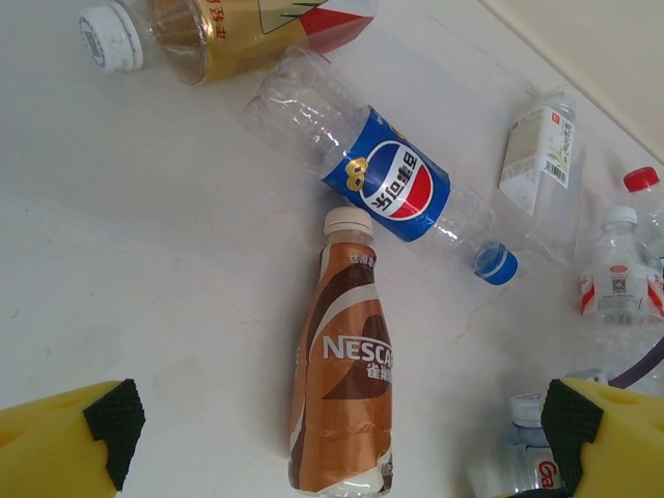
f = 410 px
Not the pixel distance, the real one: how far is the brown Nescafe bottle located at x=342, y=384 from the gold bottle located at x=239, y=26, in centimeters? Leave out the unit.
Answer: 19.5
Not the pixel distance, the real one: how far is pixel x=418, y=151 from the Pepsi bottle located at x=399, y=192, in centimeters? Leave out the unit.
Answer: 3.7
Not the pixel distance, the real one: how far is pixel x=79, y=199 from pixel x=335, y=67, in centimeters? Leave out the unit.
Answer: 20.8
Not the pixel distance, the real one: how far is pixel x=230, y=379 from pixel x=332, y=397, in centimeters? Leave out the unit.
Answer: 6.5
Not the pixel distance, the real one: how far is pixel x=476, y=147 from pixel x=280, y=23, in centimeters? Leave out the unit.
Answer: 23.1
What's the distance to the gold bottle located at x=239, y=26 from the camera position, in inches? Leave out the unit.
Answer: 8.5
